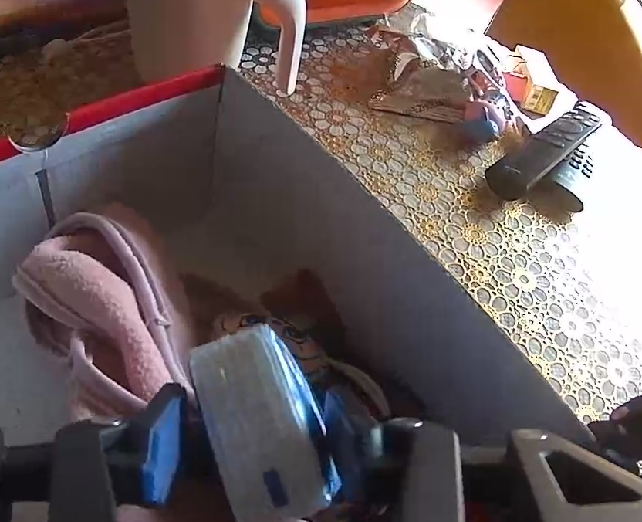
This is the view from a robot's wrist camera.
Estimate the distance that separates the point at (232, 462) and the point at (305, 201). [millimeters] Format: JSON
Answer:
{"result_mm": 154}
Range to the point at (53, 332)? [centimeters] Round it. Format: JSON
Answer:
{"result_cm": 22}
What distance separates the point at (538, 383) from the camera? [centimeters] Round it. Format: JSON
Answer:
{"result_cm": 19}
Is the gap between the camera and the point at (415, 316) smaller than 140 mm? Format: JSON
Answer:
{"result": false}
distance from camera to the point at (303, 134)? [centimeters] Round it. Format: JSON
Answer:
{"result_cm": 24}
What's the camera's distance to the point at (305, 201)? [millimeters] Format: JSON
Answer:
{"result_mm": 259}
